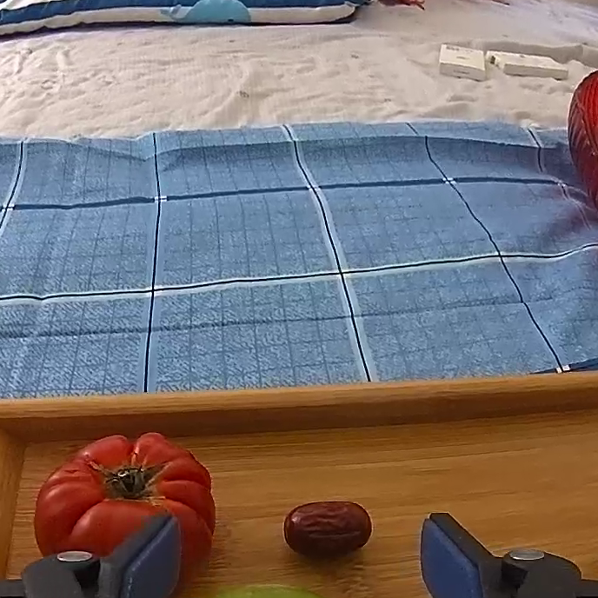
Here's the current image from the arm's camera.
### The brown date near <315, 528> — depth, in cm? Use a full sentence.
Along the camera's viewing axis, the brown date near <315, 528> is 22.3 cm out.

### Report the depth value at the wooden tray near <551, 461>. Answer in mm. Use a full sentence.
From the lens, the wooden tray near <551, 461> is about 274 mm away.

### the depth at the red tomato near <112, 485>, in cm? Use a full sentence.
From the viewpoint of this photo, the red tomato near <112, 485> is 20.4 cm away.

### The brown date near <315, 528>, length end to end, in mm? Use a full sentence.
Measured end to end, the brown date near <315, 528> is approximately 31 mm.

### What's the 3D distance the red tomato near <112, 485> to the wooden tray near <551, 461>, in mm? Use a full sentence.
Going straight from the red tomato near <112, 485> to the wooden tray near <551, 461> covers 186 mm.

